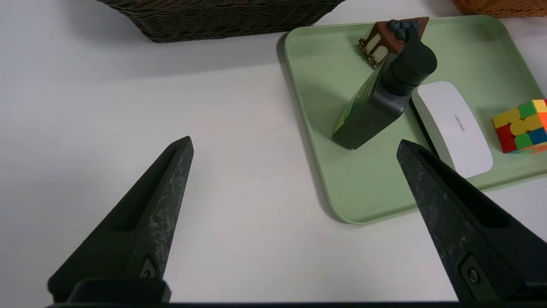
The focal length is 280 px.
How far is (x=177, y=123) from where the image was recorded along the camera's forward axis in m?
0.32

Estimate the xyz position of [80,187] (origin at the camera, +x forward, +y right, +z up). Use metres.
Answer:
(0.278, -0.196, -0.032)

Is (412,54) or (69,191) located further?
(69,191)

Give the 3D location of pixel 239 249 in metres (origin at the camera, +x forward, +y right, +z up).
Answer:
(0.284, -0.034, -0.096)

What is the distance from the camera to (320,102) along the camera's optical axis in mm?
353

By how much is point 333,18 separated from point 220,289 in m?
0.39

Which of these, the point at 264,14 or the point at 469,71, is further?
the point at 469,71

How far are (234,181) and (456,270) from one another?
0.790 ft

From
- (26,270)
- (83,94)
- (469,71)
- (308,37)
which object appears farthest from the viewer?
(469,71)

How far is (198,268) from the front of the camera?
0.893 ft

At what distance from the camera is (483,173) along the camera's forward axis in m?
0.36

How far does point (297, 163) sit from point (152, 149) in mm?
163

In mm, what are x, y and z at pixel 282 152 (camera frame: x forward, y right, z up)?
(325, 11, 3)

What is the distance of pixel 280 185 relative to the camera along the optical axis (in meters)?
0.31

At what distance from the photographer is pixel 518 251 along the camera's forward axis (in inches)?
2.74

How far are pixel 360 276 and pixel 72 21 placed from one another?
452 millimetres

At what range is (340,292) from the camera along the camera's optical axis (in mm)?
287

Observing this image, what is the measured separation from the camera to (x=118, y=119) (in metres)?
0.31

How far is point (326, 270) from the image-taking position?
0.29 m

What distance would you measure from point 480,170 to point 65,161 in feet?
1.54

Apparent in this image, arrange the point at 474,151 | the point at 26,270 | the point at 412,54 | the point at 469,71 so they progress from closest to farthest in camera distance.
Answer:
the point at 412,54 → the point at 26,270 → the point at 474,151 → the point at 469,71

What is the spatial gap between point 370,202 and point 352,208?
24mm

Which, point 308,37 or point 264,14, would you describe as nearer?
point 264,14
